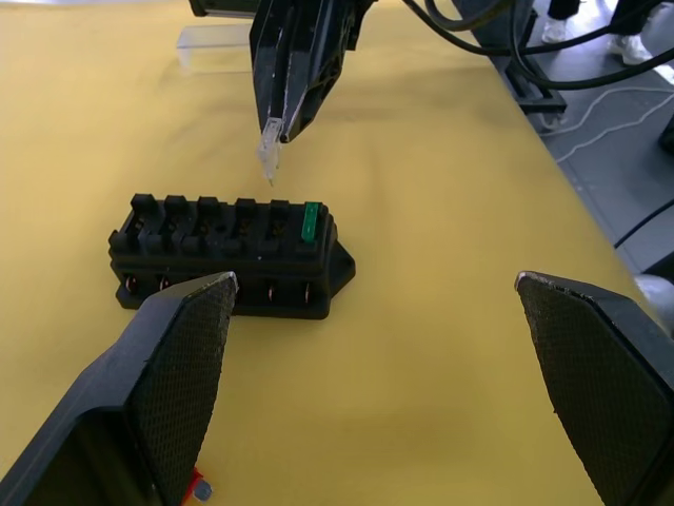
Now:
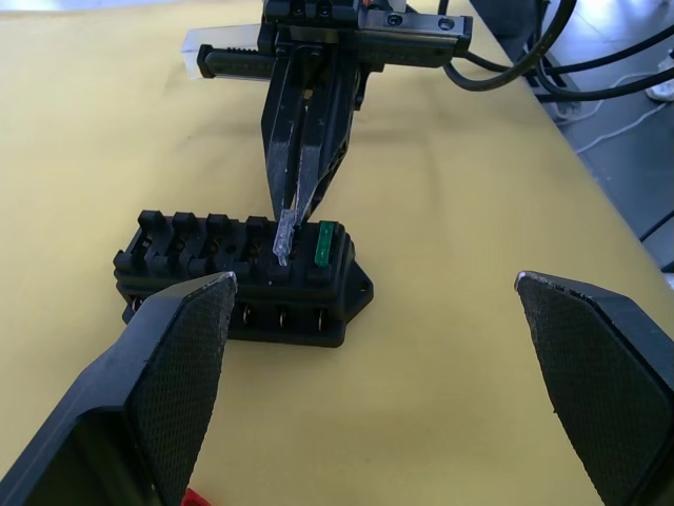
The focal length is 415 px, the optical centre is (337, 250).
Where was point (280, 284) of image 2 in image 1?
[269, 258]
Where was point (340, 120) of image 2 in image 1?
moved
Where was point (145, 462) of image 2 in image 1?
on the gripper
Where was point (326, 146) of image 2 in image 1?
moved
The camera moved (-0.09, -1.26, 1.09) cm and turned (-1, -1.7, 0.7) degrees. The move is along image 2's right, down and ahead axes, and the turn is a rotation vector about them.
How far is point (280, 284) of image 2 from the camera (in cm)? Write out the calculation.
In image 1: (269, 258)
Lens distortion: small
Without the rotation = (269, 258) rotated by (1, 1.7, -0.7) degrees = (282, 251)
Shift in y = 251 - 284 = -33 px
Pixels from centre = 251 - 250 = 1 px
Depth = (focal length * move down - pixels from centre * move ahead) / shift = (415 * (-1.26) - 1 * 1.09) / (-33) = (-522.9 - 1.09) / (-33) = -523.99 / (-33) = 15.9 cm
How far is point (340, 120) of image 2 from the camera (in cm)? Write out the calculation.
In image 1: it moved, so can't triangulate
Estimated depth ~ 17.2 cm
